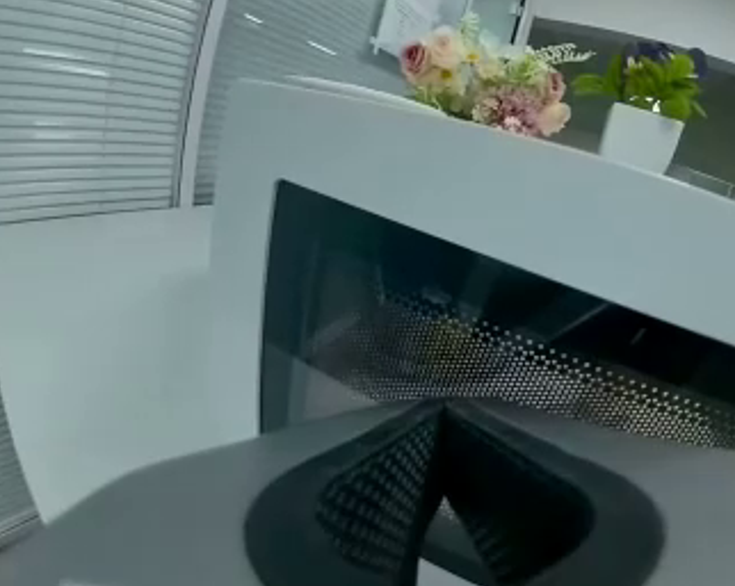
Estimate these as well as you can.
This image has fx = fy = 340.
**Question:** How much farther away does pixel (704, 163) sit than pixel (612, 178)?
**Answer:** Something like 200 cm.

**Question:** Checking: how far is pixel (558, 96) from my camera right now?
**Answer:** I'd say 27 cm.

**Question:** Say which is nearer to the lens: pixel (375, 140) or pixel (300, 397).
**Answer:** Pretty sure it's pixel (375, 140).

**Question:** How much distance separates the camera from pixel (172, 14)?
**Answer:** Estimated at 49 cm.

